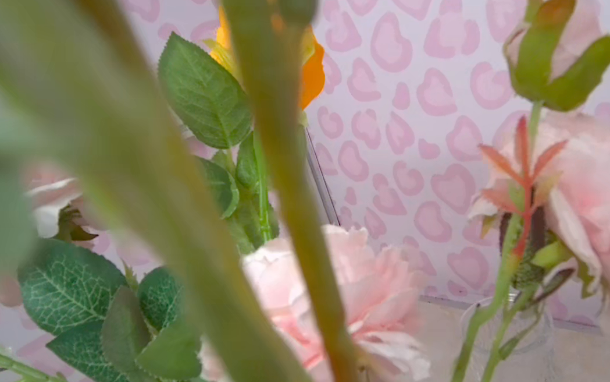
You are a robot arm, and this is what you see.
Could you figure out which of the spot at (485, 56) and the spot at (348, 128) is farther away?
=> The spot at (348, 128)
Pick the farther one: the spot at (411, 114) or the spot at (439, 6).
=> The spot at (411, 114)
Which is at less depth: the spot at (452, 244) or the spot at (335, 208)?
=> The spot at (452, 244)
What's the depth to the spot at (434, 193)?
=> About 59.7 centimetres
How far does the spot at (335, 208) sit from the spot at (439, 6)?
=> About 40.7 centimetres
